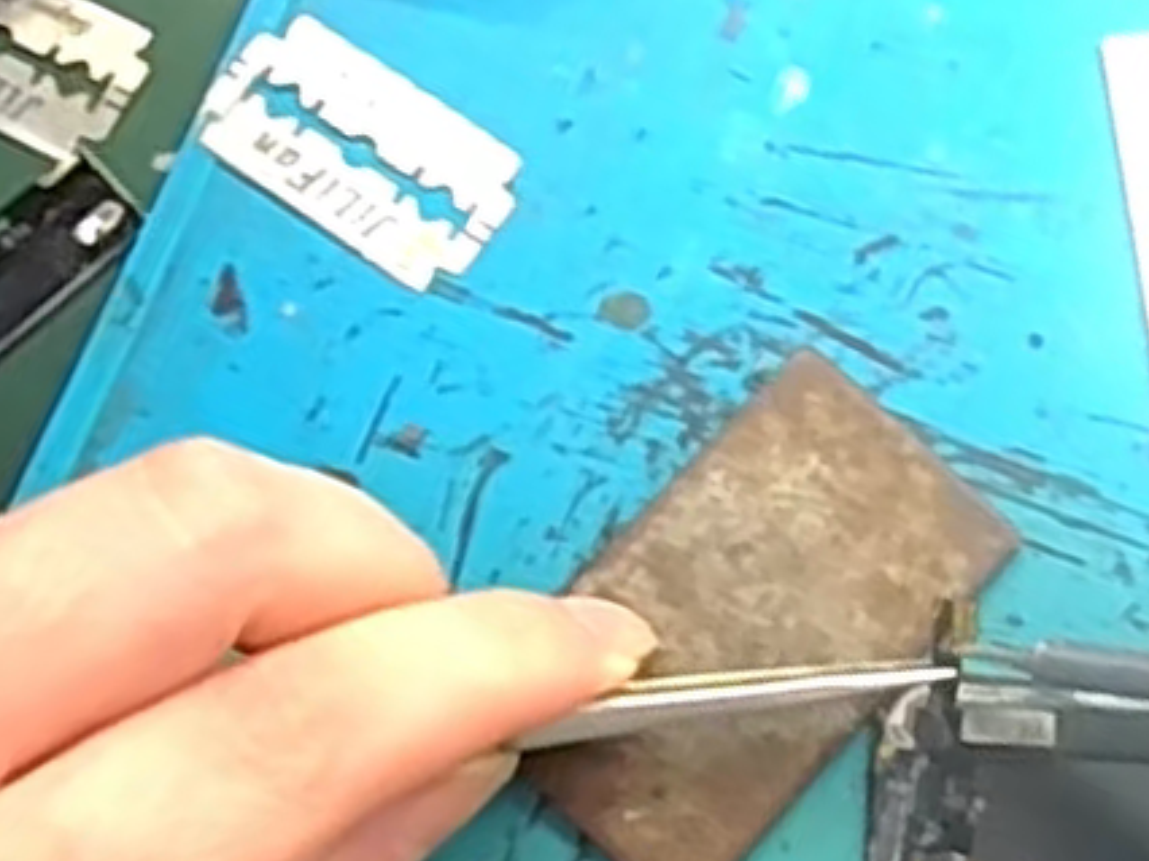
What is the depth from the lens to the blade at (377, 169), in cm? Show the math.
Edge pixels: (225, 66), (490, 242)
Actual size parallel to the image plane ≈ 4.2 cm
Size in pixels = sqrt((490 - 225)^2 + (242 - 66)^2) = 318 px
Focal length ≈ 1630 px
Distance = focal length * actual size / size in pixels = 1630 * 4.2 / 318 = 21.5 cm
